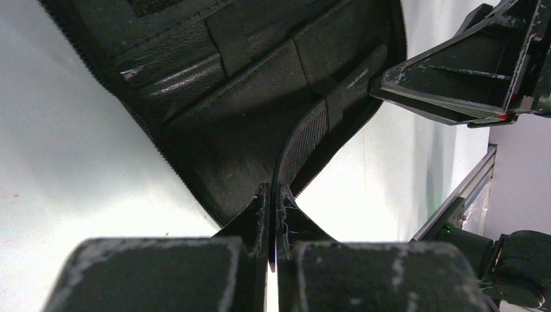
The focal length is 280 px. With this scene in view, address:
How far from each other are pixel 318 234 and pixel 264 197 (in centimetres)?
4.3

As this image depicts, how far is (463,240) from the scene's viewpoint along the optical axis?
39.0 centimetres

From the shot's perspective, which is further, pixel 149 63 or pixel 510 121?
pixel 510 121

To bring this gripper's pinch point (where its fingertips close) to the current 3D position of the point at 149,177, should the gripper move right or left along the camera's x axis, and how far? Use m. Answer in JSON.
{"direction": "left", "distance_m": 0.060}

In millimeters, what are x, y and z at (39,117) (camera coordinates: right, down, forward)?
(-89, -15, 104)

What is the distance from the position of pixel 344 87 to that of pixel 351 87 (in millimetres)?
11

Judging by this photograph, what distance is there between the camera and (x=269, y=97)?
0.164 metres

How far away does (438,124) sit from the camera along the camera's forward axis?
366mm

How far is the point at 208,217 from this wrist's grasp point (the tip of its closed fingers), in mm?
42

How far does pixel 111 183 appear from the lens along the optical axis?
12.4 centimetres

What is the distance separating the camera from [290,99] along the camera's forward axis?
0.175 meters

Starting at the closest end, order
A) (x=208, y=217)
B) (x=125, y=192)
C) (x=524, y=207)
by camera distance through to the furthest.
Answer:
1. (x=125, y=192)
2. (x=208, y=217)
3. (x=524, y=207)

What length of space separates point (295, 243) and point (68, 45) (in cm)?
11.2

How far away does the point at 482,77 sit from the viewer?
18.6 cm

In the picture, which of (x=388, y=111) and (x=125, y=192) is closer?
(x=125, y=192)

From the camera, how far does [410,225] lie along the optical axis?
1.190 feet

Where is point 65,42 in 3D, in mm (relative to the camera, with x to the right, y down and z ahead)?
(-81, -43, 105)

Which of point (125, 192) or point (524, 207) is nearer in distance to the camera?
point (125, 192)

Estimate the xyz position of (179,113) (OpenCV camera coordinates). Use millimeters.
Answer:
(-46, -20, 131)

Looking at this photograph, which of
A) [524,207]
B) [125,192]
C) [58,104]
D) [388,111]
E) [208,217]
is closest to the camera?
[58,104]

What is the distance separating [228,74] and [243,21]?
0.028 meters

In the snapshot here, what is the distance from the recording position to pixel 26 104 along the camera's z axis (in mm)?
101

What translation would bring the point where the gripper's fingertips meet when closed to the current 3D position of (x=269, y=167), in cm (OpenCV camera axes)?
(-0.4, -1.2, 2.6)

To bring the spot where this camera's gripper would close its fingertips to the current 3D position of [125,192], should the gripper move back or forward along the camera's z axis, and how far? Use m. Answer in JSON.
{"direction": "back", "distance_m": 0.021}

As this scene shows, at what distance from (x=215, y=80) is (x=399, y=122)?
221 mm

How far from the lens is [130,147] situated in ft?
0.416

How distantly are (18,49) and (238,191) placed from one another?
0.111 metres
